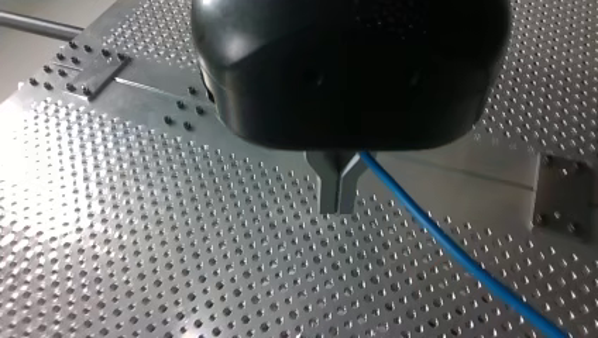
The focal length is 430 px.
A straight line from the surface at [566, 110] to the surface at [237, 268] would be 44 centimetres long.
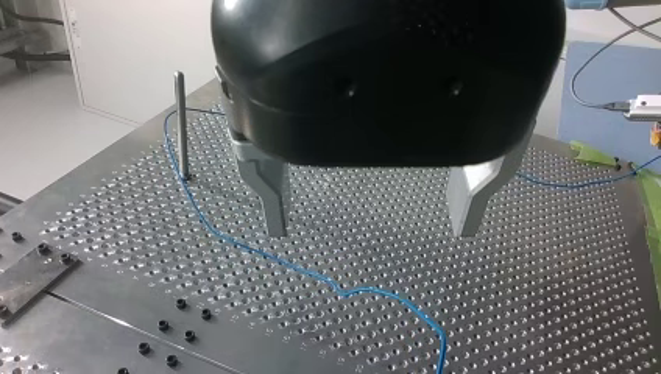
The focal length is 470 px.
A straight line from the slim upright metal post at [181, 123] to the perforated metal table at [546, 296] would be 52 centimetres long.
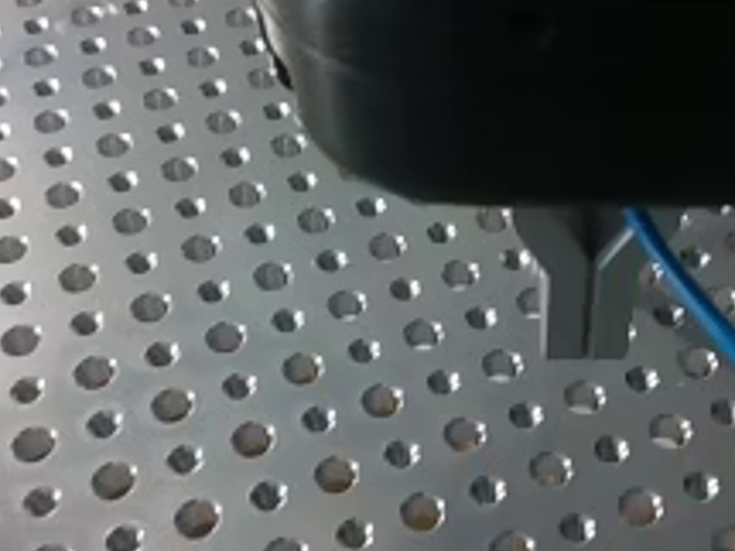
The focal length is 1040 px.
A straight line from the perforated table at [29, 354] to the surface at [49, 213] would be 4 centimetres long.
